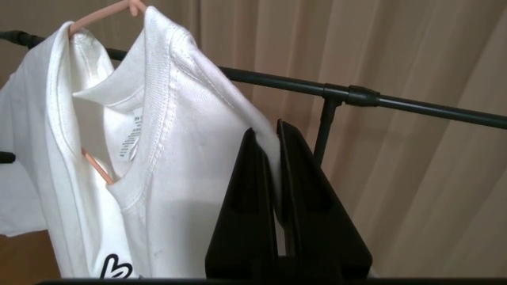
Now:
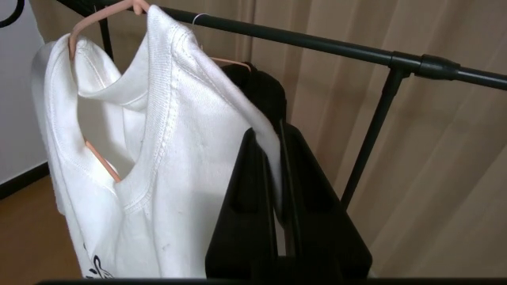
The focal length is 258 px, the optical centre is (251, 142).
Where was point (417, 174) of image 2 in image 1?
[368, 185]
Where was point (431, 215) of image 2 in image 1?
[385, 222]
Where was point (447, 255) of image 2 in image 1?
[404, 257]
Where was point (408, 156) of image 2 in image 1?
[358, 169]
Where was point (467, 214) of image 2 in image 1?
[415, 217]
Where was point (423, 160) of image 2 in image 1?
[371, 171]
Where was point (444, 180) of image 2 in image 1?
[391, 188]
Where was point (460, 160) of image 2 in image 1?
[402, 168]
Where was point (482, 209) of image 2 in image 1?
[426, 210]
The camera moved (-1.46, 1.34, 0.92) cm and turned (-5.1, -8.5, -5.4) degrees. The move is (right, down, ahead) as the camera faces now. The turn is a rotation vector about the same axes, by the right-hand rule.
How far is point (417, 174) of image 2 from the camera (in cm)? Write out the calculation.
Match in image 1: (368, 185)
Lens distortion: small
With the camera's turn undone = (368, 185) rotated by (5.1, 8.5, 5.4) degrees = (412, 178)
Parallax in x = 412 - 417 = -5 px, too small to triangulate
Depth ≈ 83.0 cm
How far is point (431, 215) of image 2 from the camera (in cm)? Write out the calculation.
Match in image 1: (385, 222)
Lens distortion: small
With the camera's turn undone = (385, 222) rotated by (5.1, 8.5, 5.4) degrees = (425, 218)
Parallax in x = 425 - 431 = -6 px, too small to triangulate
Depth ≈ 88.6 cm
